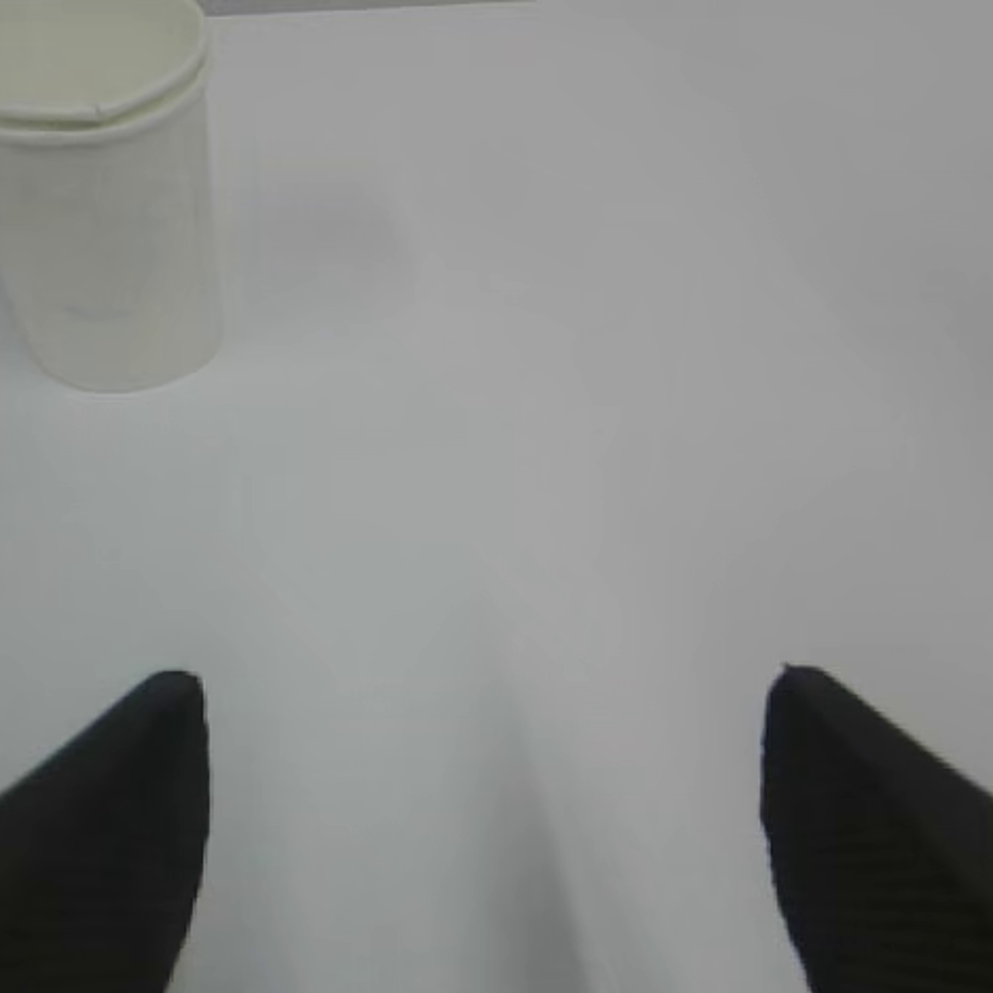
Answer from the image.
- gripper to the paper cup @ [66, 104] move?? left right up down fwd back
- Left by 3.5 inches, up by 2.6 inches and forward by 5.3 inches
